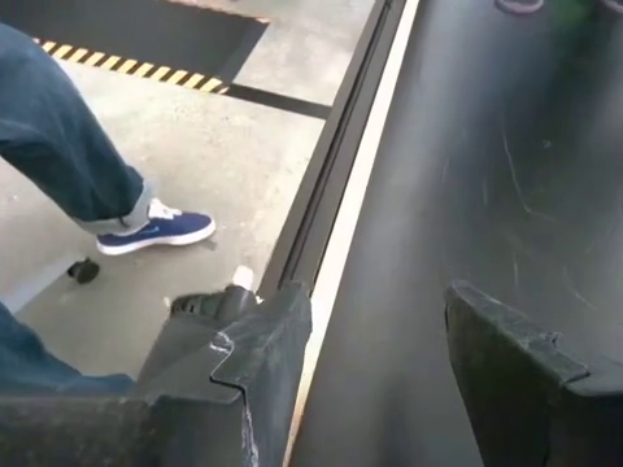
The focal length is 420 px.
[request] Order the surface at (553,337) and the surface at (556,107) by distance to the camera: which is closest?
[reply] The surface at (553,337).
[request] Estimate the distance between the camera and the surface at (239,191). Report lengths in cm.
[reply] 80.0 cm.
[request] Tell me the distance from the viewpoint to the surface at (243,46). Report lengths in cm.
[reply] 104.2 cm.
